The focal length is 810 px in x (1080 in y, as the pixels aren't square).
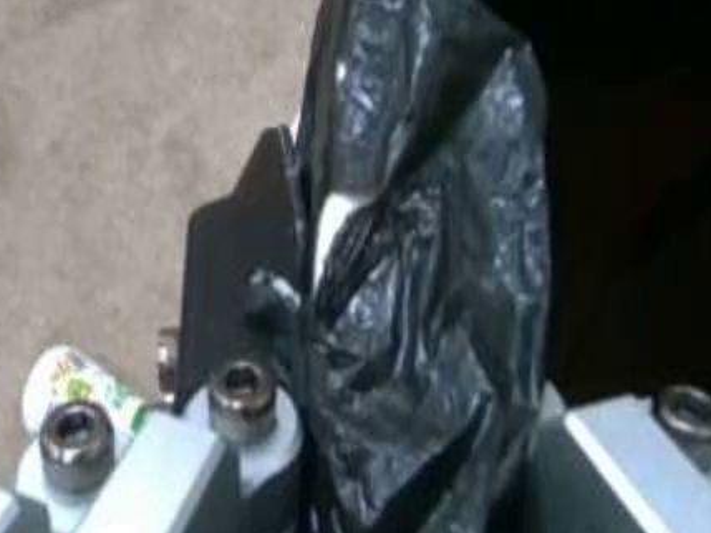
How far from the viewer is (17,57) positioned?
682 mm

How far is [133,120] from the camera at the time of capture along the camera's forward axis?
64.5cm

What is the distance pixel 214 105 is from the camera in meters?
0.657

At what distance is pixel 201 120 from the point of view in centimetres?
64.7

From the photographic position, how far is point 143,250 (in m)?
0.575

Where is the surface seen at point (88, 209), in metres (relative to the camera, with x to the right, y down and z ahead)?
(-0.203, -0.032, 0.594)

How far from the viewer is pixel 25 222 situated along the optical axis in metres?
0.583

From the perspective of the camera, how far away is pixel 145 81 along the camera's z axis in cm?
67.0

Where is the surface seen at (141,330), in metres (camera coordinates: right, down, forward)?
(-0.146, 0.033, 0.540)

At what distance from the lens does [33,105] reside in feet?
2.138

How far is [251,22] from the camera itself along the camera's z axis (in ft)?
2.336
